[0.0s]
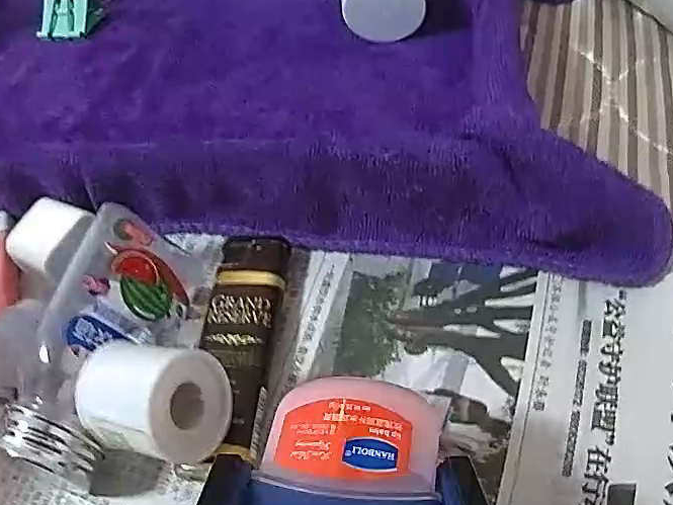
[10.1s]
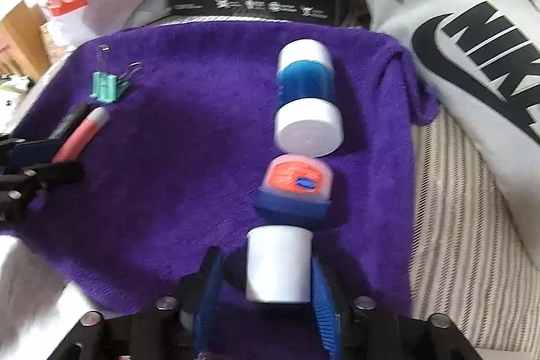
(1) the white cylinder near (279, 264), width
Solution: 1.0 inches
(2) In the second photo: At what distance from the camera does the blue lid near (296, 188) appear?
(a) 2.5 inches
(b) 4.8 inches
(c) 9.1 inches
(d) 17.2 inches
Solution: b
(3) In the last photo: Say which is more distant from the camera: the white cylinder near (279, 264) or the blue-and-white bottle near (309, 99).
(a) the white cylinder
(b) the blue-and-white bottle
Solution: b
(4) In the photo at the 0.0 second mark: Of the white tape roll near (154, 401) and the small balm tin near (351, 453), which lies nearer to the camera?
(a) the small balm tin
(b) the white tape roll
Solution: a
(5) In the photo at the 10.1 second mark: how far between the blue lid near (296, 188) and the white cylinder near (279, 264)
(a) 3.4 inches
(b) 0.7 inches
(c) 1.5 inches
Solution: c
